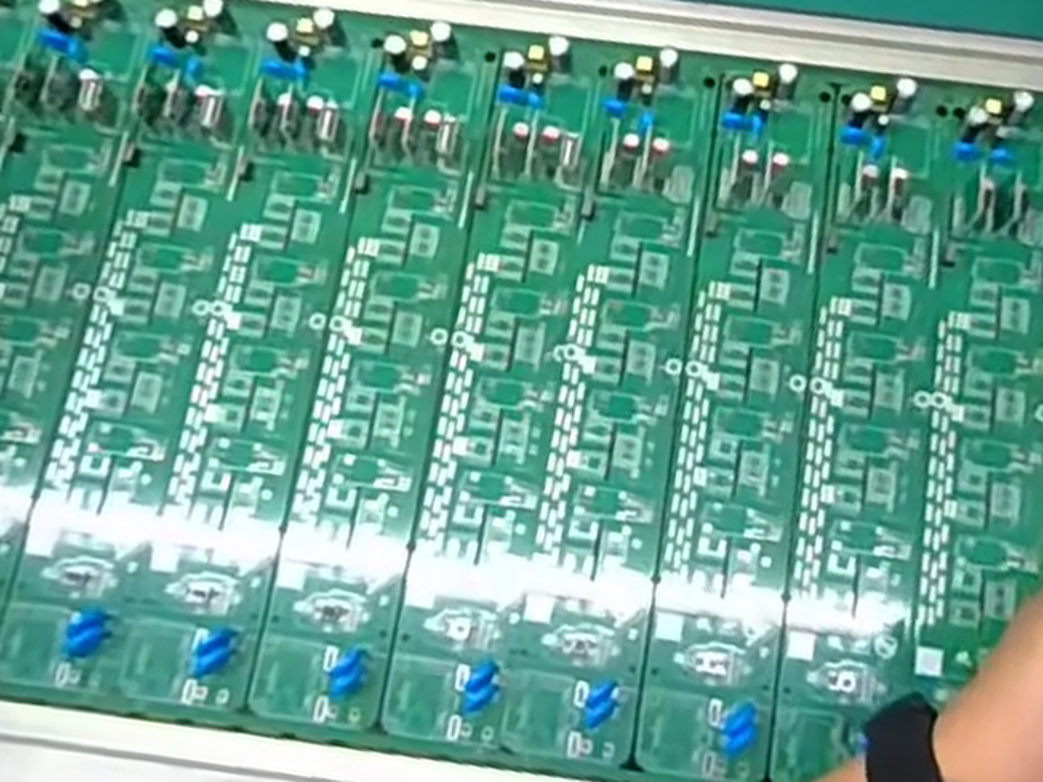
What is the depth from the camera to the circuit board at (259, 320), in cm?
45.1
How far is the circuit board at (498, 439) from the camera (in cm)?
44.9
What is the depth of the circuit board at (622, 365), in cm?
44.6
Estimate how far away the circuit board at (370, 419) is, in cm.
45.0
